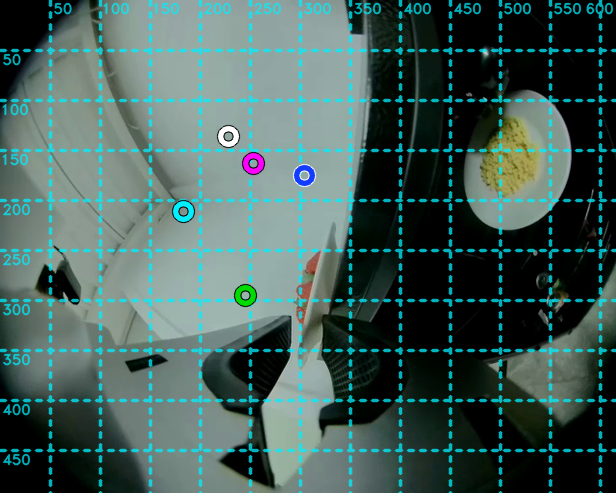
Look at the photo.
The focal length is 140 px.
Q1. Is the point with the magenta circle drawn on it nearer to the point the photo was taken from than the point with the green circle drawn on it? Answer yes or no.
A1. No.

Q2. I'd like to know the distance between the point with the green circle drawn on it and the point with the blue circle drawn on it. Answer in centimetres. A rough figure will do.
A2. They're about 70 centimeters apart.

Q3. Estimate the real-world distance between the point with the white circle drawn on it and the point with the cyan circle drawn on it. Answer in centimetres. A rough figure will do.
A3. About 87 centimeters, straight-line.

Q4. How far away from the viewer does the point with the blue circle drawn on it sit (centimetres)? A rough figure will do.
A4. The depth is 78 centimeters.

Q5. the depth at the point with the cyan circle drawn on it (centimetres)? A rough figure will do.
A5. Roughly 109 centimeters.

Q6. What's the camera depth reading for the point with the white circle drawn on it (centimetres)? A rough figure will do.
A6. Looks like 66 centimeters.

